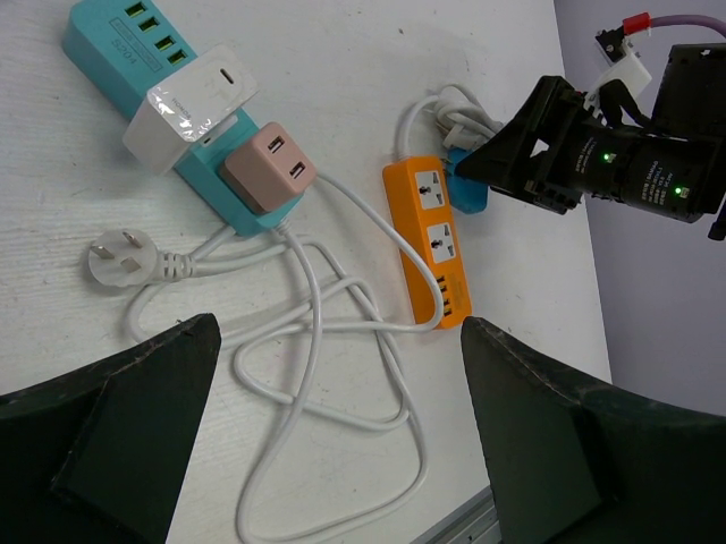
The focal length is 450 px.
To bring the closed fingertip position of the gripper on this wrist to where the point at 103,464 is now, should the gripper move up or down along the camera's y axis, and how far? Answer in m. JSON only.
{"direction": "down", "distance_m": 0.019}

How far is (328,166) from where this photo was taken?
1.220ft

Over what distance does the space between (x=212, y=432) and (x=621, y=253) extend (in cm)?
69.2

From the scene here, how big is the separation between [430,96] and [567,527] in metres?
0.432

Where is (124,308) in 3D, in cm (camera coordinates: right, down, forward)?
(-13.6, 1.9, 26.2)

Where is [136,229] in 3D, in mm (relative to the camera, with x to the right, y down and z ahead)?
(-133, -29, 270)

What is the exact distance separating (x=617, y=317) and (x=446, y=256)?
0.486 meters

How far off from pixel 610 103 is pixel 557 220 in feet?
0.902

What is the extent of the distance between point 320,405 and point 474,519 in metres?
0.242

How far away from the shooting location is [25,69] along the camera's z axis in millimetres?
241

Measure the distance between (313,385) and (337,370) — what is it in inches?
0.99

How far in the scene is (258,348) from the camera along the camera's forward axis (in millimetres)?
316

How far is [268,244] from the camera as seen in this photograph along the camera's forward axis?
326mm

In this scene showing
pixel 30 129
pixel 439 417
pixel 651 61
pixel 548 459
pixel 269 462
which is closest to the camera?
pixel 548 459

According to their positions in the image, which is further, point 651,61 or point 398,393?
point 651,61

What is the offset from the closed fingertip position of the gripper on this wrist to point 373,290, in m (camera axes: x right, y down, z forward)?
(0.022, -0.004, 0.242)

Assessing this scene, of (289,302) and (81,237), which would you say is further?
(289,302)

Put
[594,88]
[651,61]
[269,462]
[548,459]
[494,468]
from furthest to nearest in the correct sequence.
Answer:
1. [651,61]
2. [594,88]
3. [269,462]
4. [494,468]
5. [548,459]

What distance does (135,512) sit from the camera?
0.095 metres

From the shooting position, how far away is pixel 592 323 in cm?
67.5

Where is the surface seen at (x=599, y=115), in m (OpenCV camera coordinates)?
(0.213, -0.141, 0.384)

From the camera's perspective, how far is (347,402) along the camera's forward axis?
0.362 metres

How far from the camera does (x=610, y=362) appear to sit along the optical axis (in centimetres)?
75.2

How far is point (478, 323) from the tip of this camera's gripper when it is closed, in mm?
45

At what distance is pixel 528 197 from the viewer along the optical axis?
0.414 m

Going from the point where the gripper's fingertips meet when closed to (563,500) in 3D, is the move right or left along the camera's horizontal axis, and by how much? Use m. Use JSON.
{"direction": "right", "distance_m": 0.041}

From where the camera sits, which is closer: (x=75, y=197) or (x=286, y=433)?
(x=75, y=197)
